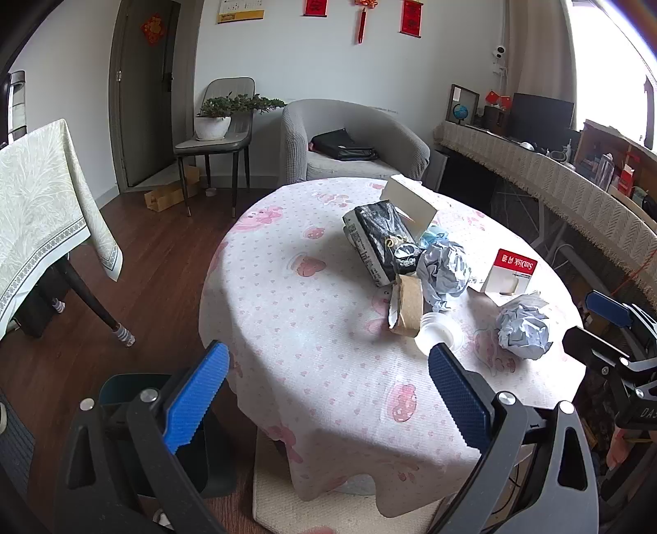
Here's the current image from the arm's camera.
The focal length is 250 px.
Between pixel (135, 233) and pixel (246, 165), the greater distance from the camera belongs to pixel (246, 165).
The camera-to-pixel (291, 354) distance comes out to 0.162 m.
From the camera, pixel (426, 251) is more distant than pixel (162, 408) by 0.144 m.
